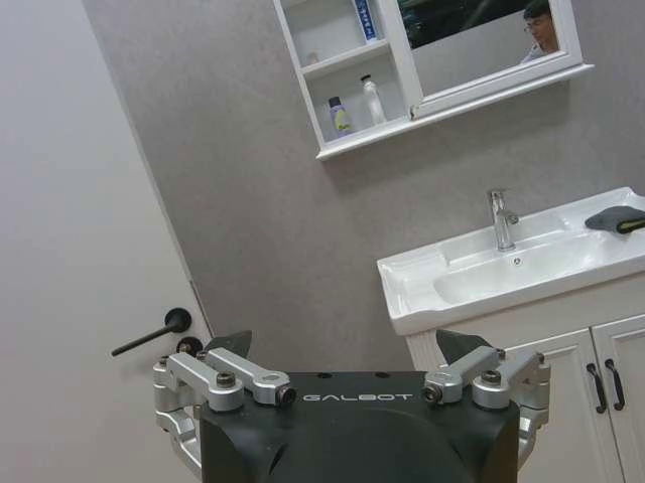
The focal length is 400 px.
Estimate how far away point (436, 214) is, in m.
0.939
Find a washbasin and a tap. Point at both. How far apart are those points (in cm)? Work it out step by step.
Washbasin: pixel (444, 282), depth ≈ 86.1 cm
Tap: pixel (505, 216), depth ≈ 85.9 cm
Difference in the image plane ≈ 19.4 cm
Depth difference = 86.1 - 85.9 = 0.2 cm
Straight-line distance = √(difference in the image plane² + depth difference²) = √(19.4² + 0.2²) = 19.4 cm
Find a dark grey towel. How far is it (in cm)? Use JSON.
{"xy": [621, 220], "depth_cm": 81.2}
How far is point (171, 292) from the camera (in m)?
0.599
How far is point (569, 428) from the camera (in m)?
0.867
